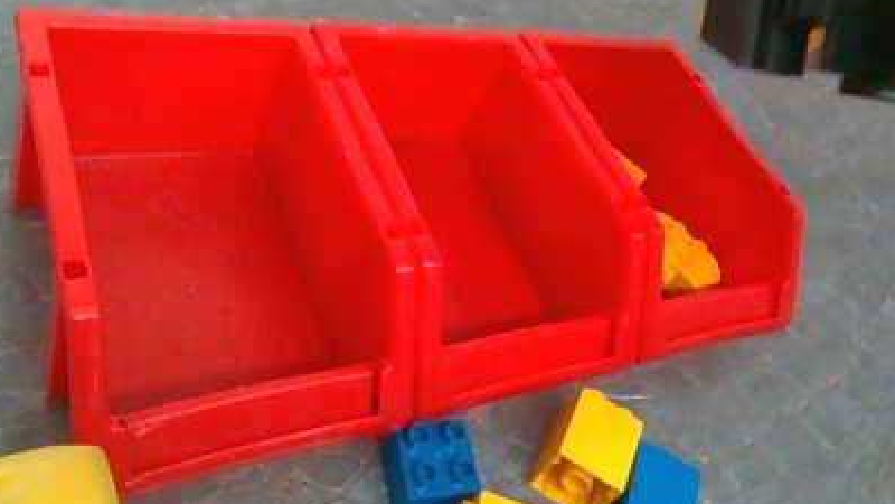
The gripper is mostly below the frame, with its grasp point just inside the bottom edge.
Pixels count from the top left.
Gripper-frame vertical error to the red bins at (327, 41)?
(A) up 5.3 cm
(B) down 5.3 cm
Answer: B
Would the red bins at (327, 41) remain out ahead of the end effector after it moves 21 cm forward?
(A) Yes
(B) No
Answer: A
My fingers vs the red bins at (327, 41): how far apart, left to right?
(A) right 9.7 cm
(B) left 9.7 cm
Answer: B
